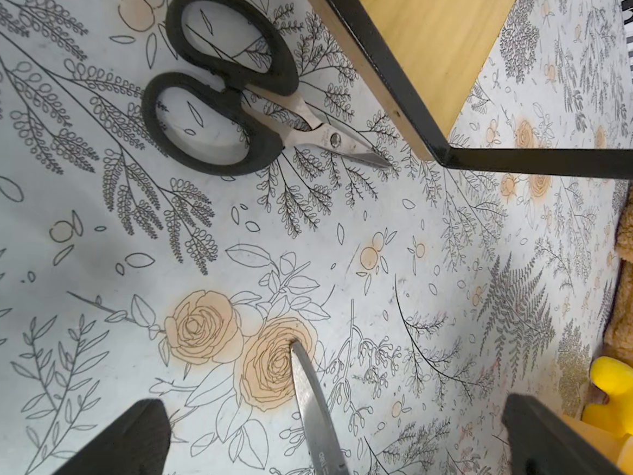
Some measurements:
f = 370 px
Q1. Does the black scissors at (269, 136) appear on the left or right relative to the tool tip?
A1. Easy: left.

Q2. Guess how far the black scissors at (269, 136) is from the lens.
A2. 14.1 cm.

Q3. To have my jaws aim straight at the black scissors at (269, 136), which way in my camera view: up or down?
A3. That's a move up.

